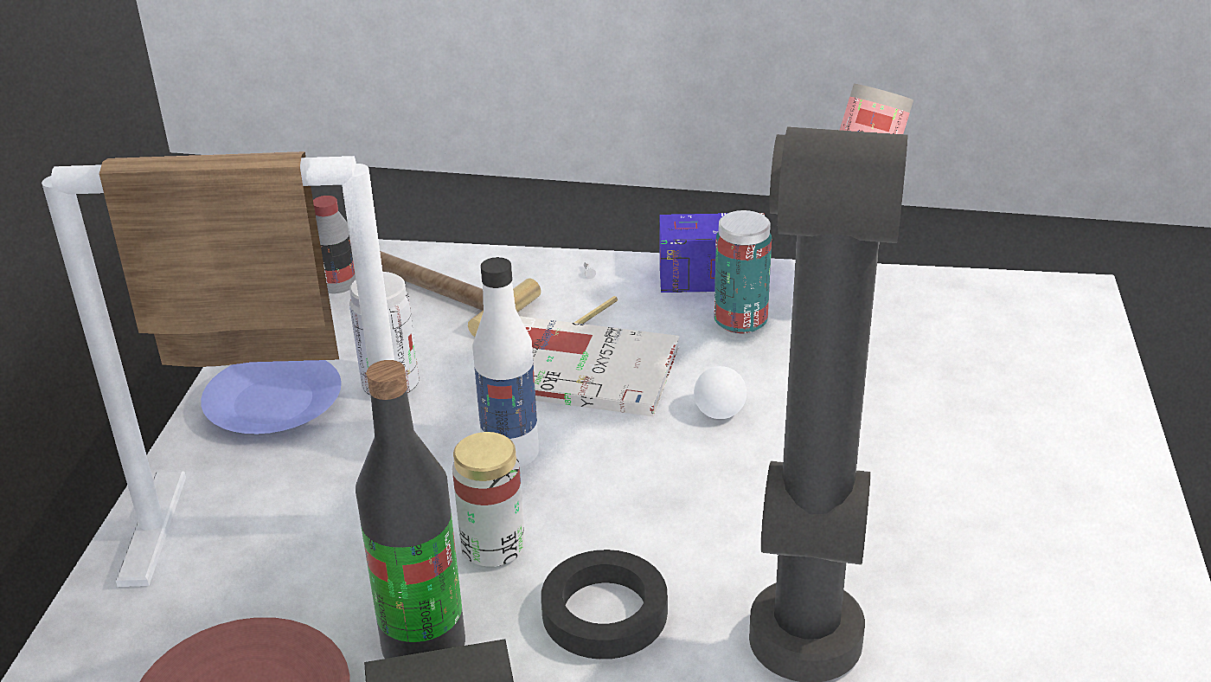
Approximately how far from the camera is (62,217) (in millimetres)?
1172

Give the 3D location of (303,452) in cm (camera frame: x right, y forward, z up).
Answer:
(-32.4, 148.5, -11.9)

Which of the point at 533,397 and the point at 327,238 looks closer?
the point at 533,397

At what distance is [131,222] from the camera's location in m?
1.173

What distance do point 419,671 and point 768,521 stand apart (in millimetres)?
324

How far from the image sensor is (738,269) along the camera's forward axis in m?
1.596

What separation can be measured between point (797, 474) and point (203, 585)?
0.591m

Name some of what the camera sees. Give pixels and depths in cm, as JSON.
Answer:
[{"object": "ball", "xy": [720, 392], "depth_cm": 147.9}]

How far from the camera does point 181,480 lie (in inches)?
56.48

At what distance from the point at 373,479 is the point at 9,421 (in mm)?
588

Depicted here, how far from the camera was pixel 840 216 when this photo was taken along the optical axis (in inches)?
37.43

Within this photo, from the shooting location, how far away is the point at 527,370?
1399 millimetres

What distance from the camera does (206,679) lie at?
3.995 feet

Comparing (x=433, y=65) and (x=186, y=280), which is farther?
(x=433, y=65)

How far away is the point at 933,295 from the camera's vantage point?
5.612 ft

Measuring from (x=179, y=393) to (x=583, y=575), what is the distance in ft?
2.781

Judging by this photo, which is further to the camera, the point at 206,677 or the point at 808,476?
the point at 206,677

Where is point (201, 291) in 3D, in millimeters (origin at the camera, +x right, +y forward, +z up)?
(-352, 1209, 43)
